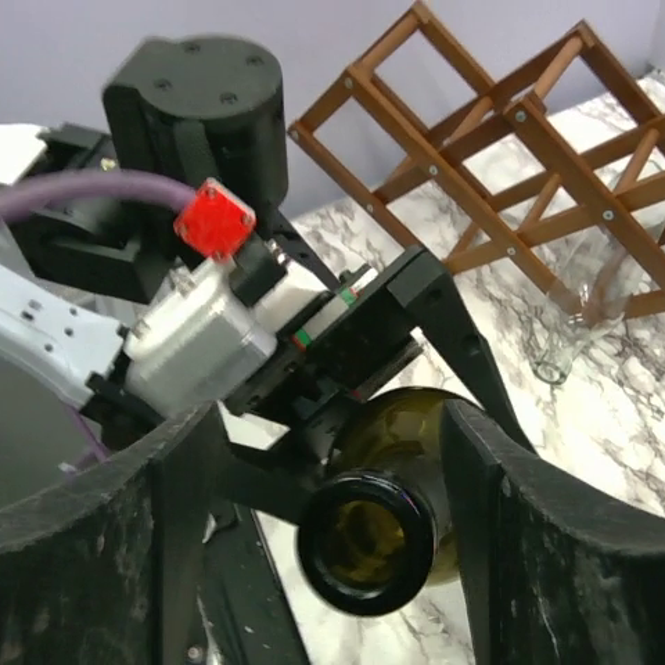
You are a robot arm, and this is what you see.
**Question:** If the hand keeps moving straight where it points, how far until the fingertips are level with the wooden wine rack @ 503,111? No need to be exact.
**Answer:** The wooden wine rack @ 503,111: 13 inches.

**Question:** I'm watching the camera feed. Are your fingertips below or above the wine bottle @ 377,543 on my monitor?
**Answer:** In the 2D image, the fingertips are above the wine bottle @ 377,543.

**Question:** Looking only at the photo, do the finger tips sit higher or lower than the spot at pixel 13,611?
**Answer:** In the photo, the finger tips appear higher than the spot at pixel 13,611.

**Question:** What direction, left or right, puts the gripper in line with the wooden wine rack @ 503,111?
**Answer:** From what I can see, right.

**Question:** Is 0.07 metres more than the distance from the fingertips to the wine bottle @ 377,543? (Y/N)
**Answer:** Y

